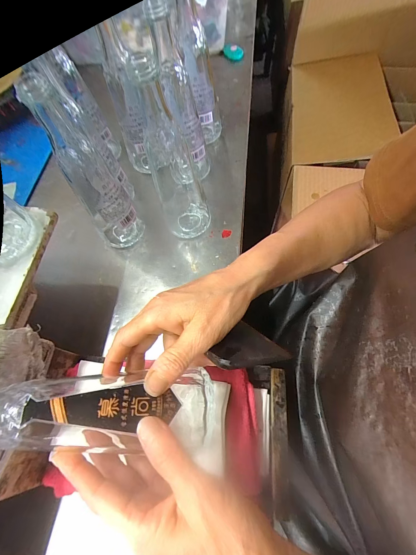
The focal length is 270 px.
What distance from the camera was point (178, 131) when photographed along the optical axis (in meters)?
0.360

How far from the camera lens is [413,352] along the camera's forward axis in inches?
6.89

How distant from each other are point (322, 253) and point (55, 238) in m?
0.386

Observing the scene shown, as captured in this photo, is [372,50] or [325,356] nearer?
[325,356]

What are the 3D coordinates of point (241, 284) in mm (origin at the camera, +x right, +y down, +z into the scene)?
(26, 6, 213)

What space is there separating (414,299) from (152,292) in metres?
0.282

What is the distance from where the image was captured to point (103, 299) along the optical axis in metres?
0.375

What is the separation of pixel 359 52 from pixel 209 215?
660 mm

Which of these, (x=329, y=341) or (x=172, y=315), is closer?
(x=172, y=315)

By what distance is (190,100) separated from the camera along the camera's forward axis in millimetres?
336

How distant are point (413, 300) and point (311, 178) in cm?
36.1

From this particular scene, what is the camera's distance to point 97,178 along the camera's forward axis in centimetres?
29.9

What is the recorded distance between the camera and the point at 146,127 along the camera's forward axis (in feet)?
1.193

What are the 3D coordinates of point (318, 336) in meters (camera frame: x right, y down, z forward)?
(0.121, 0.064, 0.294)

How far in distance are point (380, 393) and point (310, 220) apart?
167mm

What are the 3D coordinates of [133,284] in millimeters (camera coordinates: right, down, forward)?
(-104, 10, 376)

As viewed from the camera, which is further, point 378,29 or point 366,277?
point 378,29

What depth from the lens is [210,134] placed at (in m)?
0.467

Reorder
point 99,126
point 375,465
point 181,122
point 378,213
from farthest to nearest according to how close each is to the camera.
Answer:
1. point 99,126
2. point 181,122
3. point 378,213
4. point 375,465

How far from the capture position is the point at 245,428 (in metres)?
0.230

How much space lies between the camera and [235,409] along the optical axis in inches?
9.42

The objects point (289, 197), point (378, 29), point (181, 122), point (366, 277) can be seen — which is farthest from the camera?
point (378, 29)

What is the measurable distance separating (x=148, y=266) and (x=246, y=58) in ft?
1.779
